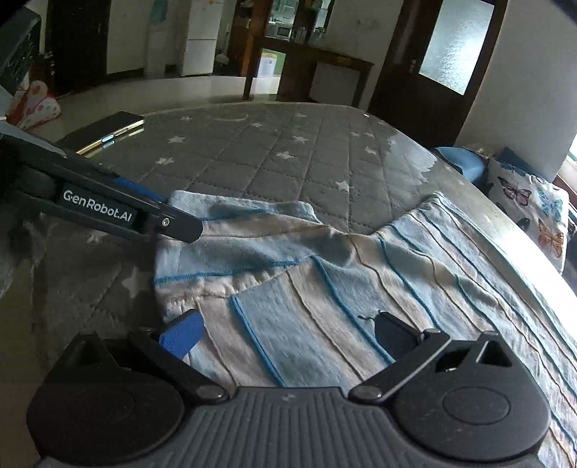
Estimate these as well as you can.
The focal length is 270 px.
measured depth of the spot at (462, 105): 148 centimeters.
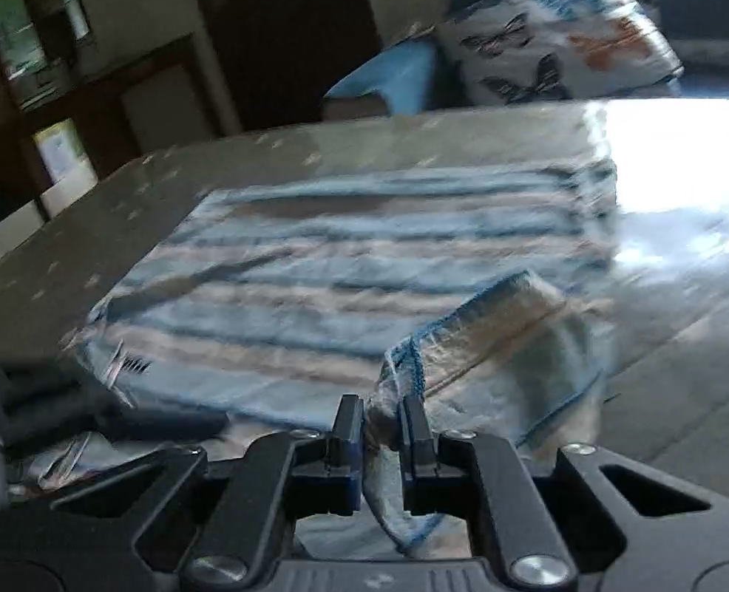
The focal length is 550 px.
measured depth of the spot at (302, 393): 31 centimeters.
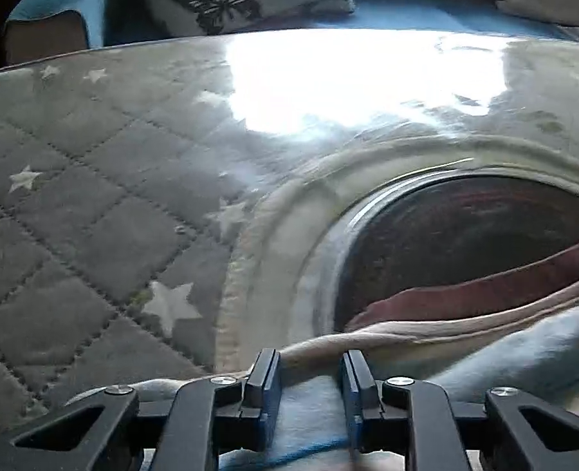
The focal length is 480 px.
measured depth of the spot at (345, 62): 37 centimeters.
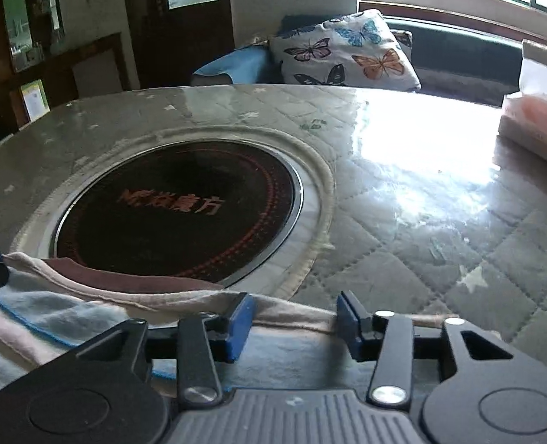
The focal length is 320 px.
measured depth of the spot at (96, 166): 35 centimeters.
